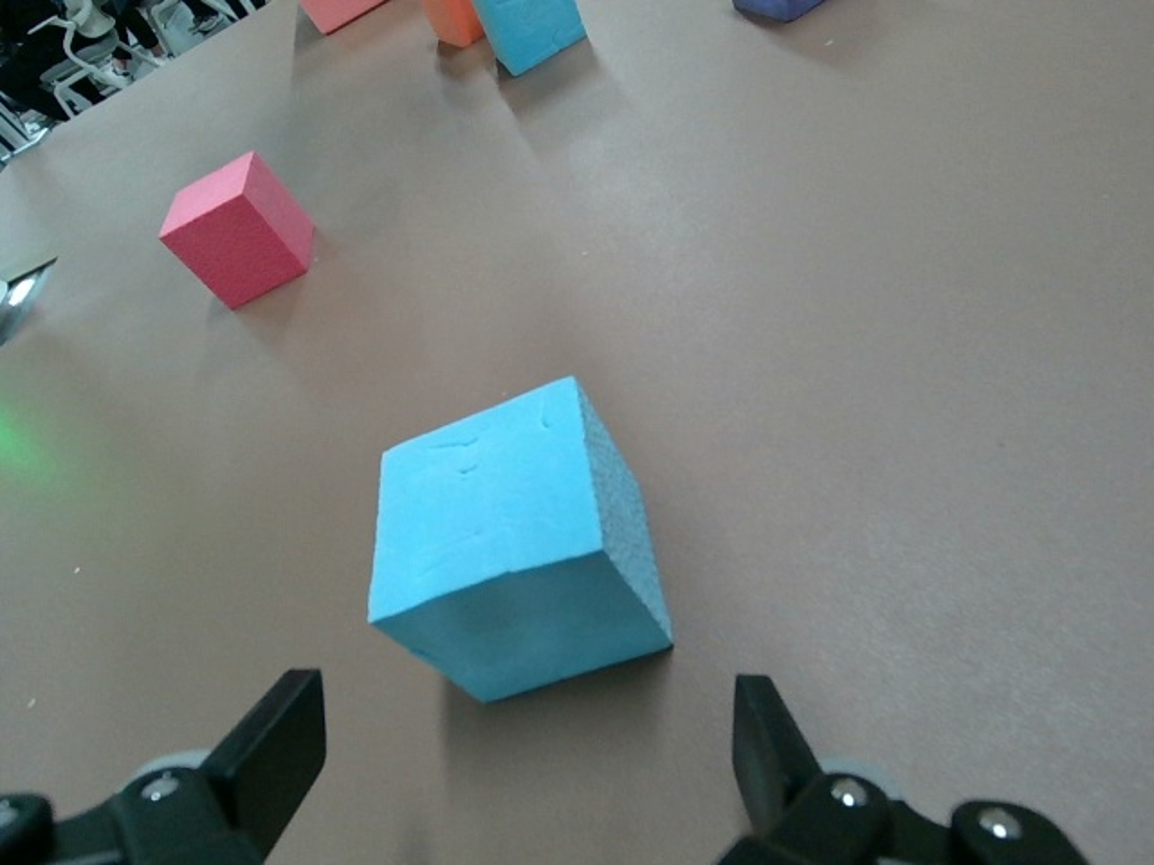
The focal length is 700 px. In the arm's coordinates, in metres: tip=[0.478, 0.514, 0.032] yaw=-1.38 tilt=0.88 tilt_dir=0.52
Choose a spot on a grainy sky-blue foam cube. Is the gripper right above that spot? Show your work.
Grainy sky-blue foam cube: at (514, 568)
Where the gripper would land: (599, 740)
Error right in the image ≈ 0.002 m
Error up in the image ≈ 0.023 m
Image right, in the arm's axes = (cos(yaw), sin(yaw)) = (cos(-1.38), sin(-1.38)) = (0.190, -0.982)
Image up, in the arm's axes = (-sin(yaw), cos(yaw)) = (0.982, 0.190)
Move = error right × image right + error up × image up = 0.002 × (0.190, -0.982) + 0.023 × (0.982, 0.190) = (0.023, 0.002) m
New position = tip + move = (0.478, 0.514) + (0.023, 0.002) = (0.501, 0.516) m
Length of the move = √(0.023² + 0.002²) = 0.023 m
Lined up (within 0.02 m)? 0.023 ≥ 0.02, so no
